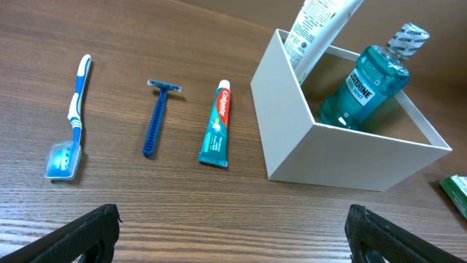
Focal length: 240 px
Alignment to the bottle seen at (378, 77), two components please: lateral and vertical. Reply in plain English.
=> Correction is 18.8 cm to the right and 0.1 cm up.
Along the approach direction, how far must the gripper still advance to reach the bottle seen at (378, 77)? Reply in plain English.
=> 23.6 cm from the fingertips.
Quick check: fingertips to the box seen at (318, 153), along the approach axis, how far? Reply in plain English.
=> 14.3 cm from the fingertips.
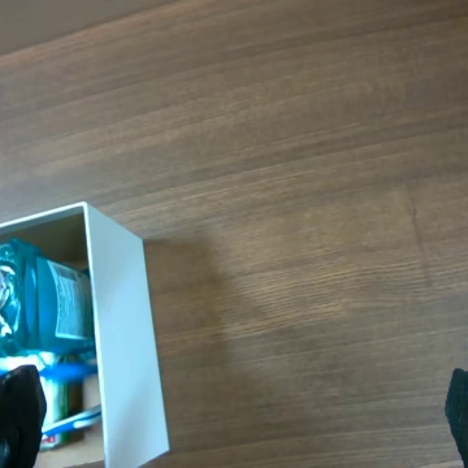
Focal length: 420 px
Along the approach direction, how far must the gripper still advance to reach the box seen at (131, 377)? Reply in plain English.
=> 16.2 cm from the fingertips.
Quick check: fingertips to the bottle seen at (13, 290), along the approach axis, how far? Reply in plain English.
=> 14.5 cm from the fingertips.
